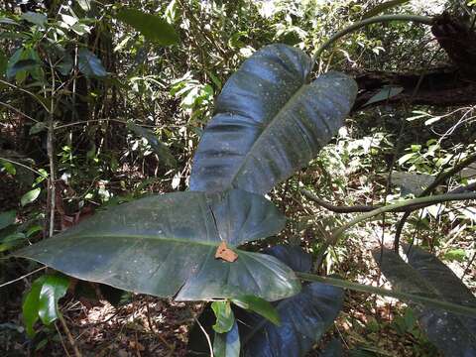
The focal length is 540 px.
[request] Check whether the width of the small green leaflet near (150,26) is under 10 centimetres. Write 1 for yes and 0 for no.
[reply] 1
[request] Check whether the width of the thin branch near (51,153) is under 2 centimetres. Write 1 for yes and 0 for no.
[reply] 1
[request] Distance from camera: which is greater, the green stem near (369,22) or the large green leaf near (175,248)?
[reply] the green stem
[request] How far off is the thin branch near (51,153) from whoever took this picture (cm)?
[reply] approximately 120.0 centimetres
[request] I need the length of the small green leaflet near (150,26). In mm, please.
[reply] approximately 156 millimetres
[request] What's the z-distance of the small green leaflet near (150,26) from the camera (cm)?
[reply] approximately 129.0 centimetres
